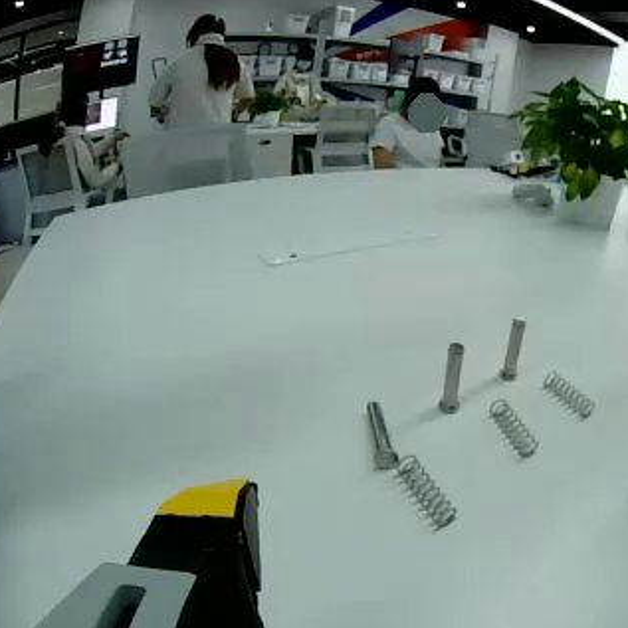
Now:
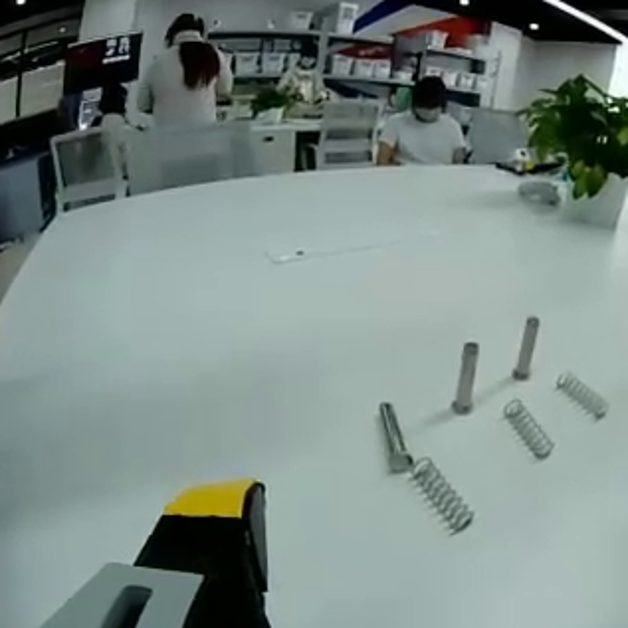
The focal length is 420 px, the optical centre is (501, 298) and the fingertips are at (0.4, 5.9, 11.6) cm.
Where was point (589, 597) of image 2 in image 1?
[571, 593]
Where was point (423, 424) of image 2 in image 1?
[409, 422]
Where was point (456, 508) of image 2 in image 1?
[439, 504]
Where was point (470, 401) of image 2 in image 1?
[456, 400]
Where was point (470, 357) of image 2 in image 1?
[455, 357]
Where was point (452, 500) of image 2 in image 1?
[436, 496]
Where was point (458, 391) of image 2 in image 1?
[444, 390]
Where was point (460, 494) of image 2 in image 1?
[444, 490]
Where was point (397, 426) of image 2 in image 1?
[383, 425]
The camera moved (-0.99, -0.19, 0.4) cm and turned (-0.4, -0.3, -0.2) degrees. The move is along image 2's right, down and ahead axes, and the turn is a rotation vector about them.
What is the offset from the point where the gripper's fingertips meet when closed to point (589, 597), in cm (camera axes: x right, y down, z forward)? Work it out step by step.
Match in image 1: (571, 593)
Lens distortion: too large to triangulate
Depth ≈ 18.7 cm
Right of the camera ≈ 4.9 cm
Down from the camera ≈ 16.7 cm
Offset = (right, down, depth) - fingertips = (4.9, 16.7, 18.7) - (0.4, 5.9, 11.6) = (4.5, 10.8, 7.1) cm
Between the fingers? no
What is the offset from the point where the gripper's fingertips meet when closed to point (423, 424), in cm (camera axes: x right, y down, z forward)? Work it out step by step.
Match in image 1: (409, 422)
Lens distortion: too large to triangulate
Depth ≈ 30.0 cm
Right of the camera ≈ -5.8 cm
Down from the camera ≈ 9.4 cm
Offset = (right, down, depth) - fingertips = (-5.8, 9.4, 30.0) - (0.4, 5.9, 11.6) = (-6.2, 3.5, 18.4) cm
Between the fingers? no
